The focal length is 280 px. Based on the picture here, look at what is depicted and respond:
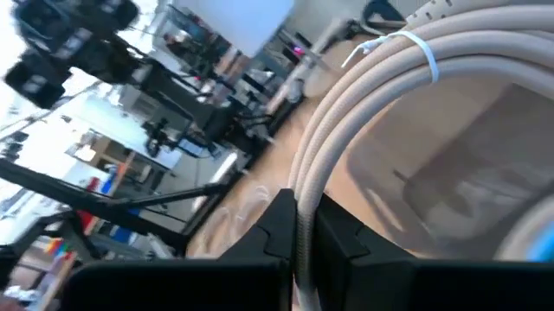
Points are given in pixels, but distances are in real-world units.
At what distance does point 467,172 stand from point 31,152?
5689 mm

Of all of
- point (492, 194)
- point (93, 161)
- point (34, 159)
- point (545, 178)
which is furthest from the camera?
point (93, 161)

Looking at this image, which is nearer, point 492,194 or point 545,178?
point 545,178

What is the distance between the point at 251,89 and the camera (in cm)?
361.8

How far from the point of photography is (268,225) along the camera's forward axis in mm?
74

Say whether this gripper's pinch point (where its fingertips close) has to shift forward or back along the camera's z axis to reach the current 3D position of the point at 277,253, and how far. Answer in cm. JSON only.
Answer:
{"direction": "back", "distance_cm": 4.9}

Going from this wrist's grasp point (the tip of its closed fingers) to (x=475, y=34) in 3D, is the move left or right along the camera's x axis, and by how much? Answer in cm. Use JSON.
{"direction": "right", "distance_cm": 5.2}

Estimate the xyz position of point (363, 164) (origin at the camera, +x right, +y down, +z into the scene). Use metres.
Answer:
(0.121, 0.015, 0.388)

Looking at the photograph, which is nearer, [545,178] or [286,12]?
[545,178]

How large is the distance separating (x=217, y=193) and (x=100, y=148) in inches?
210.55

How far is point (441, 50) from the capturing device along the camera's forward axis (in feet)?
0.29

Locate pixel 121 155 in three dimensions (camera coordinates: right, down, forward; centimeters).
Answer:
(-296.3, 4.1, 533.7)

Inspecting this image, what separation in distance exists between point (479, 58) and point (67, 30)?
0.45 metres

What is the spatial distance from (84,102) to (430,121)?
584.9 cm

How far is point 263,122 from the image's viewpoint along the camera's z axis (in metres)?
0.74

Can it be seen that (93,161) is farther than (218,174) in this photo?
Yes

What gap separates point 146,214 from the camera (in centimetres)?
78.5

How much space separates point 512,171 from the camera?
0.23 m

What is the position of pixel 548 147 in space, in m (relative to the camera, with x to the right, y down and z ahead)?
(0.218, -0.005, 0.223)

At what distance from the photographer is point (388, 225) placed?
30.6 centimetres

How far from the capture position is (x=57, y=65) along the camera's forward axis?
36.0 cm

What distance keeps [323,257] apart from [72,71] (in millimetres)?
429

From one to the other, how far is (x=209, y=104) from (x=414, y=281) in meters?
0.68

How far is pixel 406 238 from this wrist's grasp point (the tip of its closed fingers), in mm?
220

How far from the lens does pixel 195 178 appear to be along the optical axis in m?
4.48

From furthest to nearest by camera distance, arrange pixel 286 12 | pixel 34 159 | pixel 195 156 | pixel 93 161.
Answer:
pixel 93 161
pixel 34 159
pixel 195 156
pixel 286 12

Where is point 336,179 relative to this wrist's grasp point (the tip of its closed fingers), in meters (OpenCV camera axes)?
(0.079, 0.020, 0.310)
